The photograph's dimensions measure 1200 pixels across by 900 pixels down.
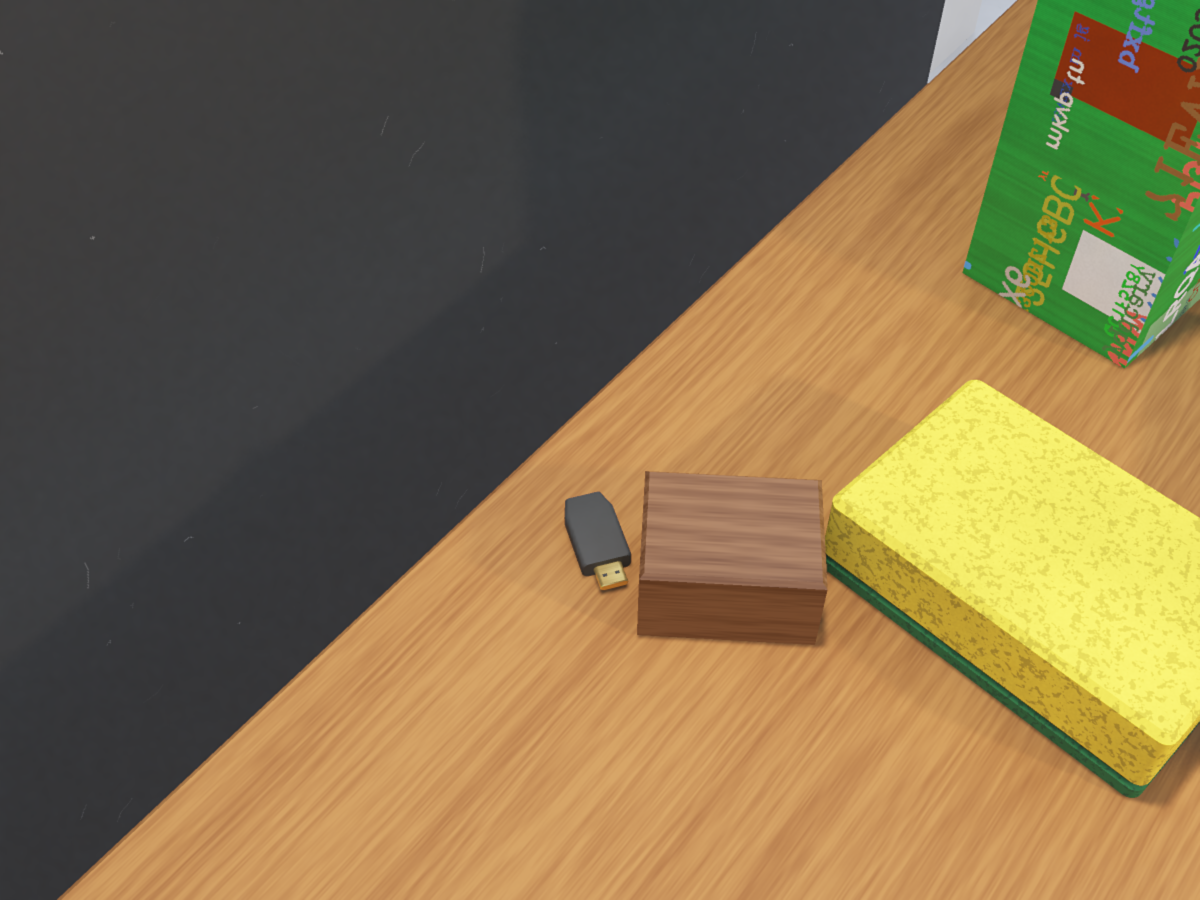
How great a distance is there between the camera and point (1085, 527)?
0.351 m

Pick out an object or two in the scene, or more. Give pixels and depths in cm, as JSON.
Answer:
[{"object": "block", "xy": [732, 558], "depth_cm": 34.6}]

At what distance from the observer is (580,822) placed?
1.083 ft

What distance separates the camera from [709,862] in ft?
1.061

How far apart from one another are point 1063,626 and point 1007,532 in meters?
0.030

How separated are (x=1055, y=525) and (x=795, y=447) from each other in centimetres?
8.6

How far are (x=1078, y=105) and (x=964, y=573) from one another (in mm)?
149

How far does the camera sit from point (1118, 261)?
409 millimetres

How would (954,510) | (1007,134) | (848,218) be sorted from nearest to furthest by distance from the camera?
(954,510) < (1007,134) < (848,218)

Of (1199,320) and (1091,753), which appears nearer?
(1091,753)

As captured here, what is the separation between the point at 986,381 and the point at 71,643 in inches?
12.40

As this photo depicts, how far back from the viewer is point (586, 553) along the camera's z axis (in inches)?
14.79

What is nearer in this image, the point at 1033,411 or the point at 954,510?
the point at 954,510

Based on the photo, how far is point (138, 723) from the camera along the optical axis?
0.498 metres

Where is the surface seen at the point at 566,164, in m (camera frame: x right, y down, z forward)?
(-0.014, -0.119, 0.552)

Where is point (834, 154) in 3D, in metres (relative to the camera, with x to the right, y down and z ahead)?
(0.139, -0.175, 0.787)

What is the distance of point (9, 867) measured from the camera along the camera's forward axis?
47.7 cm

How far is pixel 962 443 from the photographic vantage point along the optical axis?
37.0 cm
